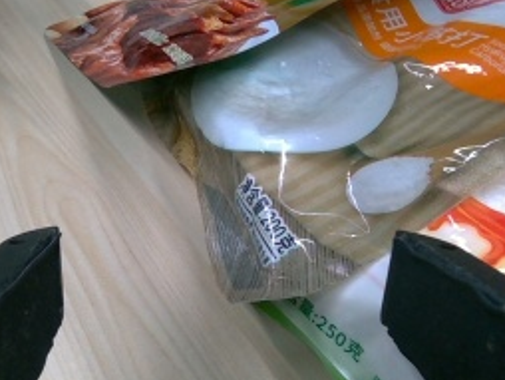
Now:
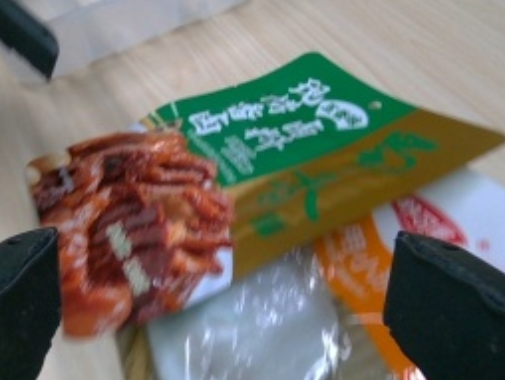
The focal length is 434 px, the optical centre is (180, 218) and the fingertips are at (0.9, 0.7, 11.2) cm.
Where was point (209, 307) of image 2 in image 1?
[257, 73]
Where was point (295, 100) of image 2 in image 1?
out of view
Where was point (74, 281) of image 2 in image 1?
[113, 71]
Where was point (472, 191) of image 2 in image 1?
out of view
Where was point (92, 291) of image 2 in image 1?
[133, 72]
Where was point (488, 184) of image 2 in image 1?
out of view
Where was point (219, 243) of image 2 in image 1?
[259, 20]
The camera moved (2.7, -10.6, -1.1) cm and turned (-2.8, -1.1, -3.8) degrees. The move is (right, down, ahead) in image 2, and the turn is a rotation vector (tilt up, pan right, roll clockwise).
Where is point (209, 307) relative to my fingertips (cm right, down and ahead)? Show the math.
In image 1: (257, 73)
Lens distortion: small
Without the rotation = (257, 73) rotated by (2.8, 1.1, 3.8) degrees = (277, 54)
Shift in y = 54 - 307 = -253 px
Pixels from centre = 54 - 218 = -164 px
Depth = (focal length * move down - pixels from centre * move ahead) / shift = (434 * (-10.6) - (-164) * (-1.1)) / (-253) = (-4600.4 - 180.4) / (-253) = -4780.8 / (-253) = 18.9 cm
Right of the camera = (x - centre x) * depth / focal length = (209 - 180) * 18.9 / 434 = 1.3 cm
Down from the camera = (y - centre y) * depth / focal length = (307 - 218) * 18.9 / 434 = 3.9 cm
Offset = (right, down, depth) - fingertips = (1.3, 3.9, 18.9) - (0.9, 0.7, 11.2) = (0.4, 3.2, 7.7) cm
If I closed now, would that point be between the fingertips? no
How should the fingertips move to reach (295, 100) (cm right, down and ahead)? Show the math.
In image 1: out of view, so can't triangulate
Depth by eye: about 29.4 cm
Right of the camera = (x - centre x) * depth / focal length = (295 - 180) * 29.4 / 434 = 7.8 cm
Down from the camera = (y - centre y) * depth / focal length = (100 - 218) * 29.4 / 434 = -8.0 cm
Offset = (right, down, depth) - fingertips = (7.8, -8.0, 29.4) - (0.9, 0.7, 11.2) = (6.9, -8.7, 18.2) cm
If I closed now, would that point be between the fingertips? no
